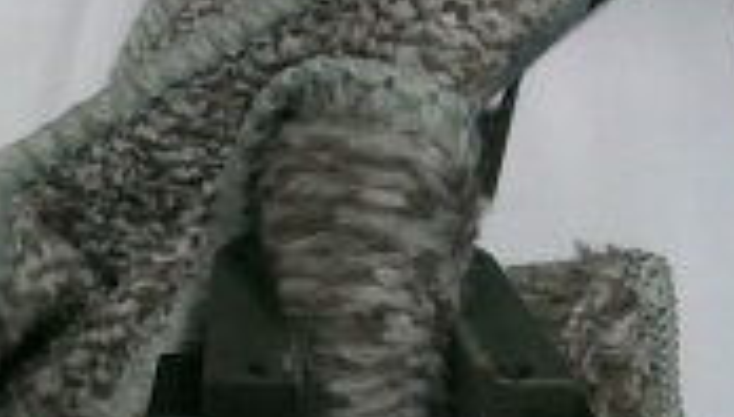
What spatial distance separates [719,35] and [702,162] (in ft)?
0.17

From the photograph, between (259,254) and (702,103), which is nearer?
(259,254)

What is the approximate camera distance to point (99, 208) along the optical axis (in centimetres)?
11.5

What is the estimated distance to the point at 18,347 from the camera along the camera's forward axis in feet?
0.35

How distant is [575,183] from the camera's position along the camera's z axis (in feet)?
0.90

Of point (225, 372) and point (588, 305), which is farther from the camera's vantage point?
point (588, 305)

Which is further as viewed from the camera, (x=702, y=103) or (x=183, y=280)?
(x=702, y=103)

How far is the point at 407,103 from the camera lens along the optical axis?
9.1cm

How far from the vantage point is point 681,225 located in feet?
0.89

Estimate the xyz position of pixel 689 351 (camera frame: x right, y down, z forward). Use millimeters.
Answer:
(84, 38, 251)

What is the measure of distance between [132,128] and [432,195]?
4.3cm

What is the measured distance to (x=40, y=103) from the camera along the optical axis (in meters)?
0.27

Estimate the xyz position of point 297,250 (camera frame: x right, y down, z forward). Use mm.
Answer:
(-7, 4, 89)

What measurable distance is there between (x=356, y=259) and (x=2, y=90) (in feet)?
0.72

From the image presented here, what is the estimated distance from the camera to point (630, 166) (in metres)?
0.28

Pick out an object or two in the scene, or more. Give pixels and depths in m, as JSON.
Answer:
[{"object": "grey knitted cloth", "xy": [322, 162], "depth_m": 0.091}]

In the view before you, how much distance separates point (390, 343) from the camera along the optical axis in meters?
0.09
